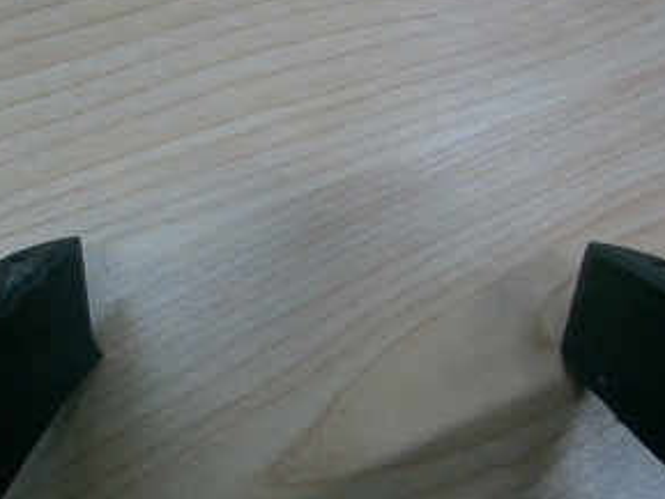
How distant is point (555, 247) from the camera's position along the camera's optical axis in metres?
0.112

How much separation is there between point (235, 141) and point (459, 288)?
0.197ft

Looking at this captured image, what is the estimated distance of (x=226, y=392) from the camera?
9.3 centimetres

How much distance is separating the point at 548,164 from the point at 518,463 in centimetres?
6.7

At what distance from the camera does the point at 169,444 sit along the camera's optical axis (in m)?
0.088

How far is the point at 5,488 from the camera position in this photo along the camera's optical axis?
0.062 m

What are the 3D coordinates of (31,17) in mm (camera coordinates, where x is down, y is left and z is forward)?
(-64, 82, 127)

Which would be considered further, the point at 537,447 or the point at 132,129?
the point at 132,129

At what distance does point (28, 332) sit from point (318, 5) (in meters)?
0.113

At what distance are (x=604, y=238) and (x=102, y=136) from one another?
4.56 inches

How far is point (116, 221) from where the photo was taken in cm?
10.5

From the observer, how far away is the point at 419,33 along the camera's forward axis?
0.446 ft

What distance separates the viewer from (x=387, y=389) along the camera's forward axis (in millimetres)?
96

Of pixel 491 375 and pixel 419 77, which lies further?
pixel 419 77

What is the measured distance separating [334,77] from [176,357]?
0.079m

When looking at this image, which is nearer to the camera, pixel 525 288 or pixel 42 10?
pixel 525 288

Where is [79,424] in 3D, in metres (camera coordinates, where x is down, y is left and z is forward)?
(0.032, 0.047, 0.088)

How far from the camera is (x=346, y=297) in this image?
10.3 cm

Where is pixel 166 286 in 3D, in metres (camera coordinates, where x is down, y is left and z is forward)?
(0.008, 0.034, 0.101)

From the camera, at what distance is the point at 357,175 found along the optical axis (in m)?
0.116

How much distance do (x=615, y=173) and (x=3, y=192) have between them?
14.0 centimetres
